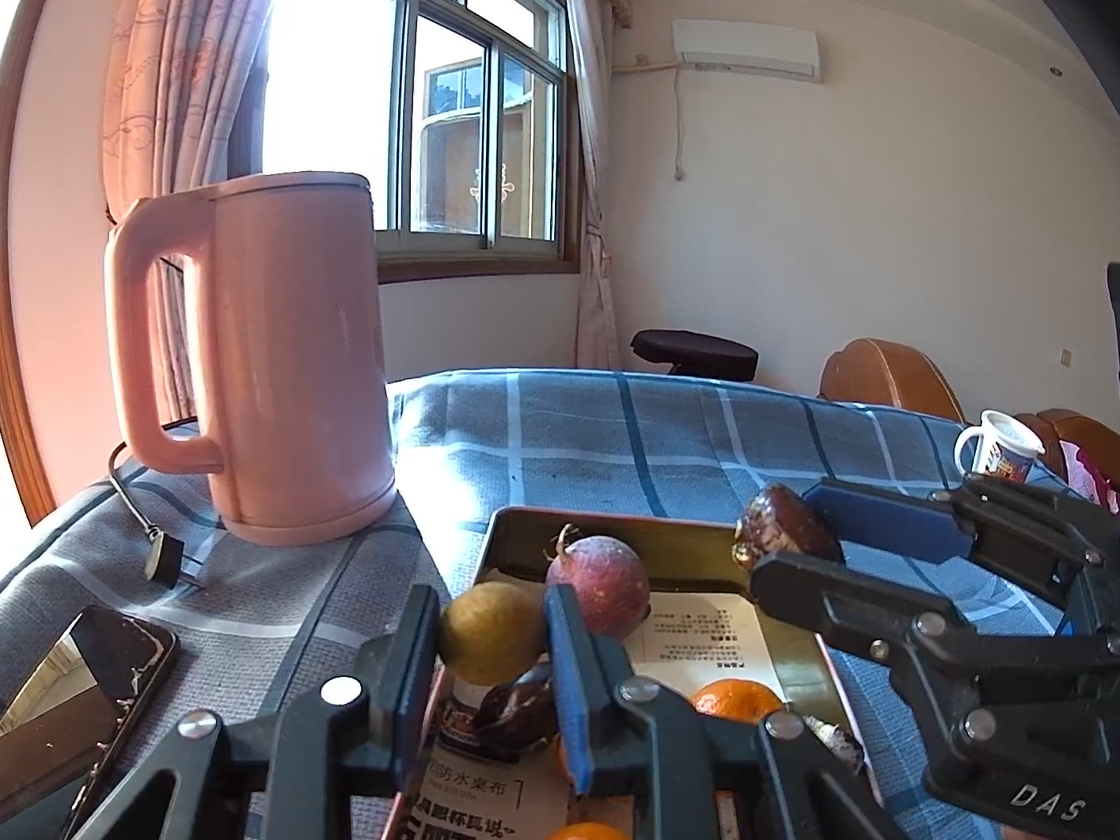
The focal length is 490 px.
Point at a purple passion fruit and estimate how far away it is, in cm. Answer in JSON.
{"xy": [605, 579], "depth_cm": 19.8}
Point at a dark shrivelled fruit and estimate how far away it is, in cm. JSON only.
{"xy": [518, 710], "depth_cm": 15.0}
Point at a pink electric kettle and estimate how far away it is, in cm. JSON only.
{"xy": [276, 354], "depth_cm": 25.4}
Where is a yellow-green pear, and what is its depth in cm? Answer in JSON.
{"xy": [490, 631], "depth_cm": 10.5}
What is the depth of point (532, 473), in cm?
37.7
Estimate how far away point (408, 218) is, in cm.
132.8
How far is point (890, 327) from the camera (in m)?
1.740
